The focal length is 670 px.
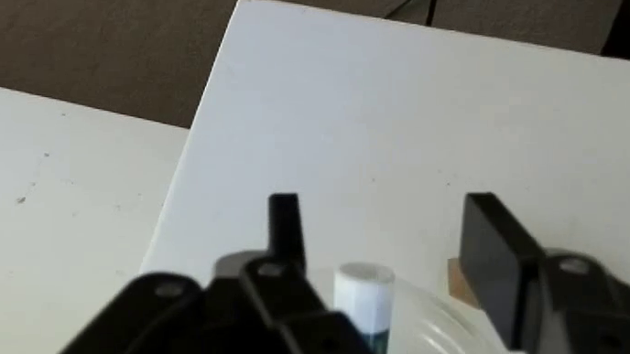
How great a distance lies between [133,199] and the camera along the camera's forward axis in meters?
0.550

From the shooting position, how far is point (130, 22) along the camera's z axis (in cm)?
163.2

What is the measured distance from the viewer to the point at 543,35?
61.98 inches

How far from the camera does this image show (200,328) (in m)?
0.115

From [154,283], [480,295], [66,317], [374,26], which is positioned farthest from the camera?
[66,317]

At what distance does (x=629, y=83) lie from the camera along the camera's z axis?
13.25 inches

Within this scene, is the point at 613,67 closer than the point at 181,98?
Yes

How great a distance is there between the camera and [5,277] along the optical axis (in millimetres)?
532

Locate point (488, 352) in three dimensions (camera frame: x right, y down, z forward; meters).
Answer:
(0.073, 0.074, 0.294)

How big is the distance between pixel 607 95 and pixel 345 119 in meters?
0.126

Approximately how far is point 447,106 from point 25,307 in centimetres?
37.5

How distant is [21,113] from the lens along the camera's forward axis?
23.05 inches

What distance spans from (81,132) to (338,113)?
1.049 ft

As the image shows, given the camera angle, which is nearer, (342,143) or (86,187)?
(342,143)

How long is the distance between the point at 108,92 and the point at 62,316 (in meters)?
1.136

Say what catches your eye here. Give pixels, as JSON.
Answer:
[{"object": "marker", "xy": [364, 296]}]

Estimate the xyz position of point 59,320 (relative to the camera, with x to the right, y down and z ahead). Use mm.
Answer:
(-200, 112, 517)

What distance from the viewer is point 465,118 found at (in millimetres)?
335
